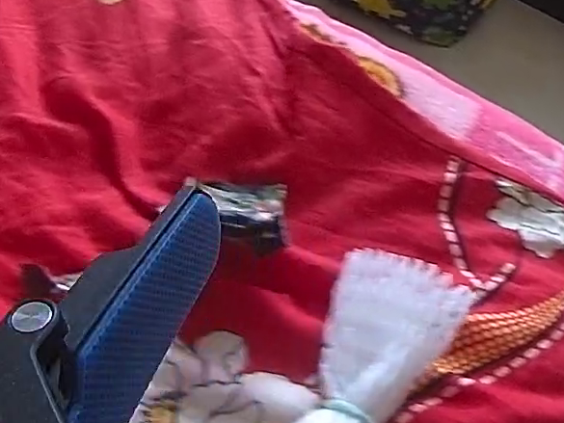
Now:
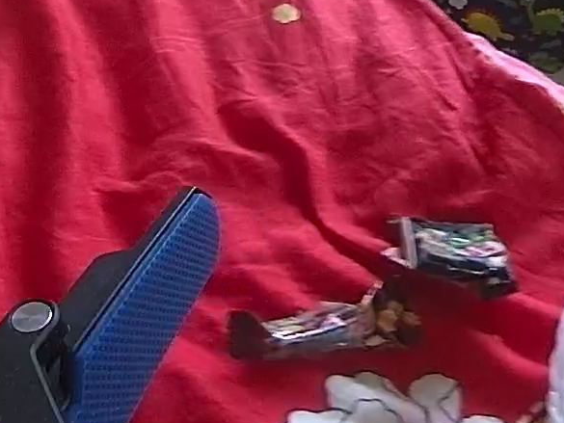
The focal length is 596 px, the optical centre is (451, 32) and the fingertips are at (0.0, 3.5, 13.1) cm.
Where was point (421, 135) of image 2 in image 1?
[224, 101]
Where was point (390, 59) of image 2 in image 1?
[202, 31]
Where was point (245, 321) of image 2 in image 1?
[36, 275]
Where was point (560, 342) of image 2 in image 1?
[334, 298]
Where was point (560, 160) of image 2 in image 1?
[364, 120]
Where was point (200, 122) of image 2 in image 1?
[18, 99]
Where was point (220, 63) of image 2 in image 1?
[48, 45]
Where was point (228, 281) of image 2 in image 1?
[30, 241]
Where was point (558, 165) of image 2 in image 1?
[361, 124]
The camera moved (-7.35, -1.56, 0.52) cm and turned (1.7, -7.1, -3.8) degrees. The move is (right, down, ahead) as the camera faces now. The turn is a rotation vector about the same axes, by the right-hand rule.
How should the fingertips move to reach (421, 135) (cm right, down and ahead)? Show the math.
In image 1: (224, 101)
Lens distortion: too large to triangulate
Depth by eye ≈ 32.0 cm
Right of the camera = (x - centre x) * depth / focal length = (421 - 451) * 32.0 / 596 = -1.6 cm
Down from the camera = (y - centre y) * depth / focal length = (135 - 32) * 32.0 / 596 = 5.5 cm
Offset = (right, down, depth) - fingertips = (-1.6, 5.5, 32.0) - (0.0, 3.5, 13.1) = (-1.6, 2.0, 18.9) cm
Would closing now pinch that exact spot? no
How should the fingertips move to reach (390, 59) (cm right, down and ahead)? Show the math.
In image 1: (202, 31)
Lens distortion: too large to triangulate
Depth by eye ≈ 35.6 cm
Right of the camera = (x - centre x) * depth / focal length = (390 - 451) * 35.6 / 596 = -3.6 cm
Down from the camera = (y - centre y) * depth / focal length = (59 - 32) * 35.6 / 596 = 1.6 cm
Offset = (right, down, depth) - fingertips = (-3.6, 1.6, 35.6) - (0.0, 3.5, 13.1) = (-3.6, -1.9, 22.5) cm
Would closing now pinch that exact spot? no
